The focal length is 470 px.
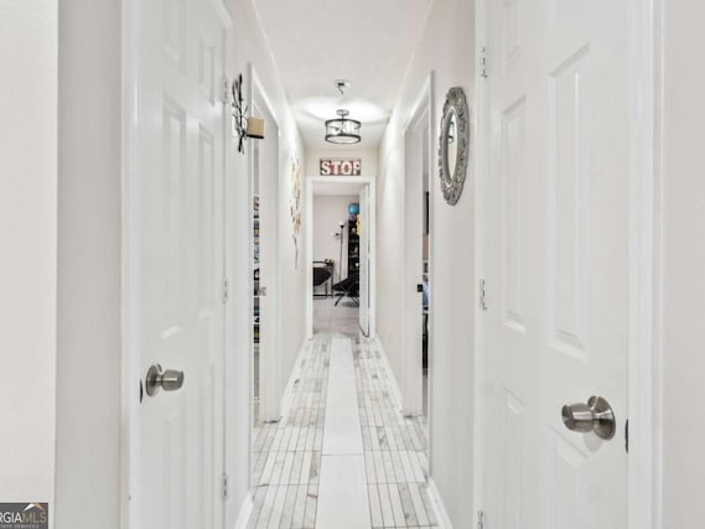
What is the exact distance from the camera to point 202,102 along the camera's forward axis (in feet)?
5.08

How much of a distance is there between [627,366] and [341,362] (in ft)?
14.6

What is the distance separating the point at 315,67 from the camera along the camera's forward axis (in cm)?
329

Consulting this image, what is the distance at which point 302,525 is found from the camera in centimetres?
211

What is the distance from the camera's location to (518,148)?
1.27m

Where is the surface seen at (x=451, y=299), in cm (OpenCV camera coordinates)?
(44, 15, 204)

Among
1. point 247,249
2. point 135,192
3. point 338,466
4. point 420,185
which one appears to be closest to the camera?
point 135,192

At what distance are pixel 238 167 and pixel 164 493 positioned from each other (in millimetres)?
1312

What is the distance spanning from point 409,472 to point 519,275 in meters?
1.78

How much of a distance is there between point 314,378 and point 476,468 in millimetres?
3046

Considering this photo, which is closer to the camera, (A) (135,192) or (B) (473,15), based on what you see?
(A) (135,192)

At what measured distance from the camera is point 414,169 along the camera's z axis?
362 centimetres

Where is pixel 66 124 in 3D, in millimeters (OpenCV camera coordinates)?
(-478, -234, 797)

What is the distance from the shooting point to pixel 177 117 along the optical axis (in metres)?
1.31

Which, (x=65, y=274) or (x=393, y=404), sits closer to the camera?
(x=65, y=274)

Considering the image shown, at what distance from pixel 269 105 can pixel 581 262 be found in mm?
2460

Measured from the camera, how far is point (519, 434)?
126 cm

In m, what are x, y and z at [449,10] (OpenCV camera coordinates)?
(0.42, -1.10, 2.01)

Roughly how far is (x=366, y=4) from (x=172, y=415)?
7.08 feet

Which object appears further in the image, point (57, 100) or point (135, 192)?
point (135, 192)

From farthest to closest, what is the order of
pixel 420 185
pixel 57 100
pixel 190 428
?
pixel 420 185, pixel 190 428, pixel 57 100

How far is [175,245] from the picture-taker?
1294 mm

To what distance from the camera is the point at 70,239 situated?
2.65 ft
